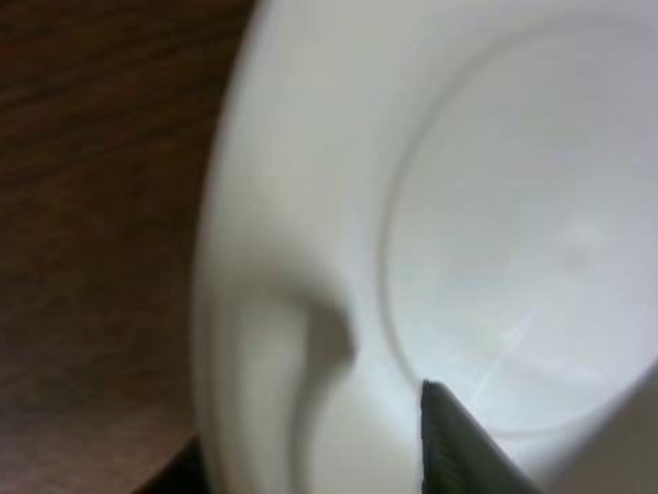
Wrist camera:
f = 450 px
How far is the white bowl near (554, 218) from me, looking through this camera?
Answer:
4.4 in
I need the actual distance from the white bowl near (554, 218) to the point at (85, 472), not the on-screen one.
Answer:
4.9 in
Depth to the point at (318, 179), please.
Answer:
3.7 in
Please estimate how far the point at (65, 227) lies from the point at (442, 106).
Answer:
3.2 in
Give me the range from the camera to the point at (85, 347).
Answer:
3.6 in
